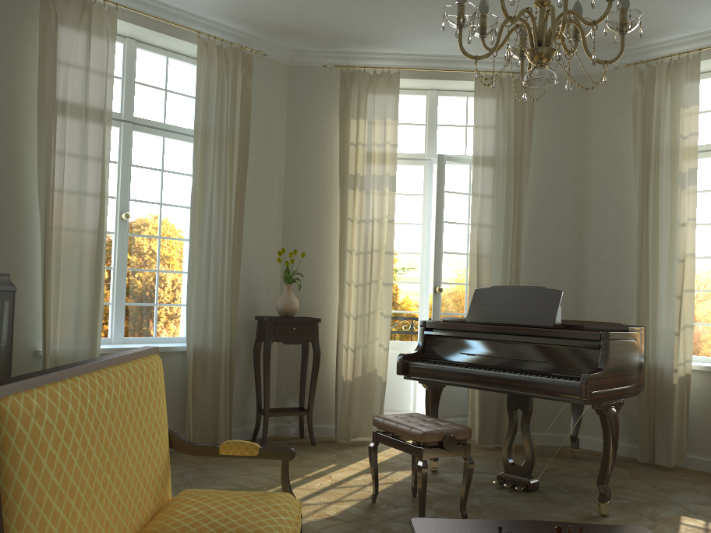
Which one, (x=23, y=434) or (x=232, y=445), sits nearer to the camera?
(x=23, y=434)

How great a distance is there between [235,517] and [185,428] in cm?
371

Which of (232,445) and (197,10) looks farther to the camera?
(197,10)

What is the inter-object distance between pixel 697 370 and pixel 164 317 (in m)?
4.51

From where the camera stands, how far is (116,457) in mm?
2073

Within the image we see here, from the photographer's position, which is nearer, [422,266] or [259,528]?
[259,528]

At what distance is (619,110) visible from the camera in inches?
248

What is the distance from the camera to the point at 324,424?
6432 millimetres

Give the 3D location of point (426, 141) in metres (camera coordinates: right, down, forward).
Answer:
(0.70, -1.23, 6.85)

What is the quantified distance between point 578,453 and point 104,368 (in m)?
4.77

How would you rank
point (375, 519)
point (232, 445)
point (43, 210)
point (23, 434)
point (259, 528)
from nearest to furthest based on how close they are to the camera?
point (23, 434) < point (259, 528) < point (232, 445) < point (375, 519) < point (43, 210)

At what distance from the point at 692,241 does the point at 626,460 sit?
6.33 feet

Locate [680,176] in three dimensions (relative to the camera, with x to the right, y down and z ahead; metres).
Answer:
(2.67, -0.74, 5.68)

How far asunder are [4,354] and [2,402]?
2.93 meters

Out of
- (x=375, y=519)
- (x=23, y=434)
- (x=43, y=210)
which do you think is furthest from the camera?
(x=43, y=210)

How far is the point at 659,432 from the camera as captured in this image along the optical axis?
18.7 feet

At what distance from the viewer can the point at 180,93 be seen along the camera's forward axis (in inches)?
241

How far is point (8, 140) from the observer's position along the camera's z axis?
15.8 ft

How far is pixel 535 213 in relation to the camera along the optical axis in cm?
651

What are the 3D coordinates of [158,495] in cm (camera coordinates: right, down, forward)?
(-70, 82, 246)

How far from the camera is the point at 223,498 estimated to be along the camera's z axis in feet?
7.96

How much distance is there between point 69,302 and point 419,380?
2.57 m

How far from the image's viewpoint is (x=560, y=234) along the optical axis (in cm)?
650
